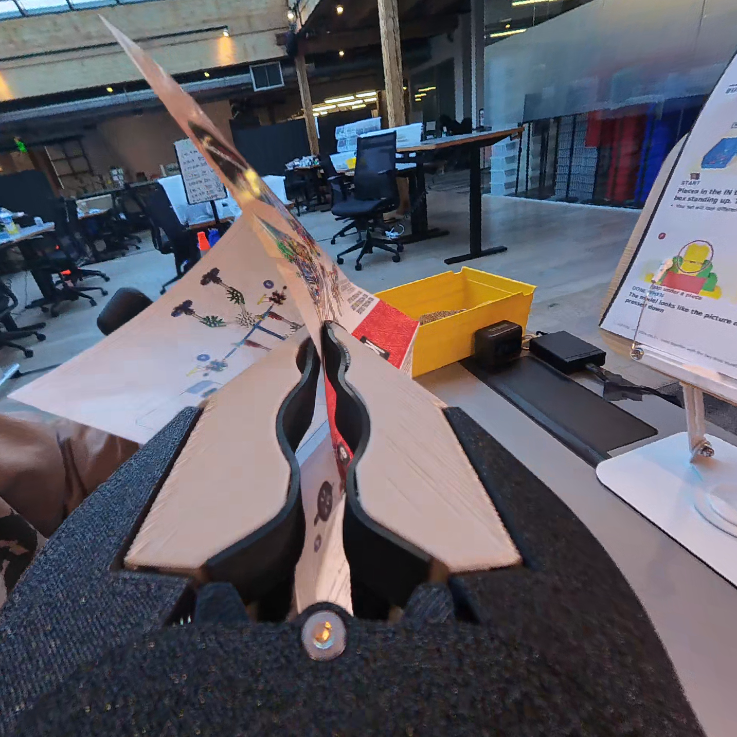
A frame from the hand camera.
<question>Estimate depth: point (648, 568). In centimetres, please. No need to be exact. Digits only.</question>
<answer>41</answer>
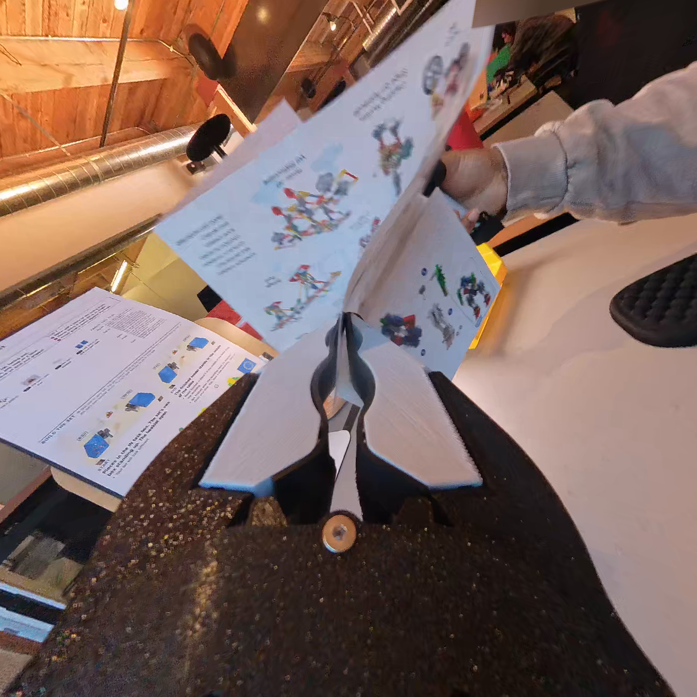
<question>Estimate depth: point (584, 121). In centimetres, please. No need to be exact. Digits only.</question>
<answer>30</answer>
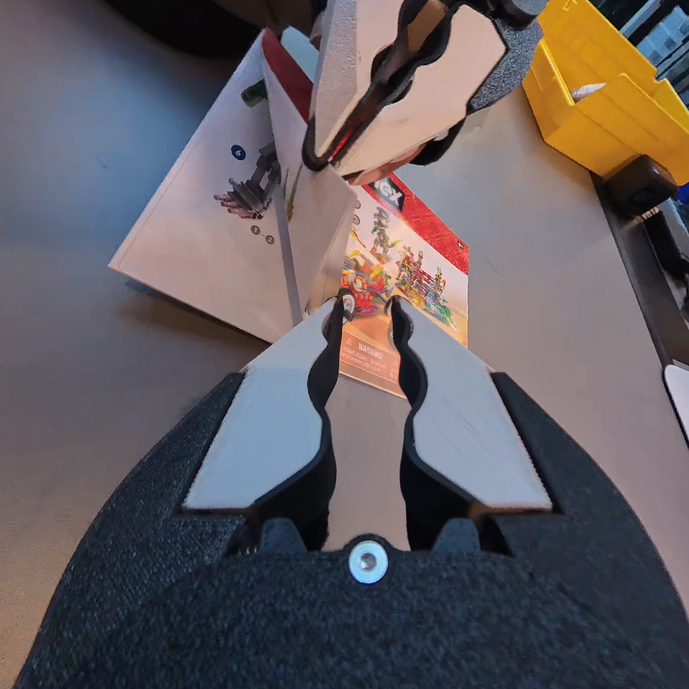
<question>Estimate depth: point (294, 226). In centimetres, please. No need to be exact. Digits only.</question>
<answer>14</answer>
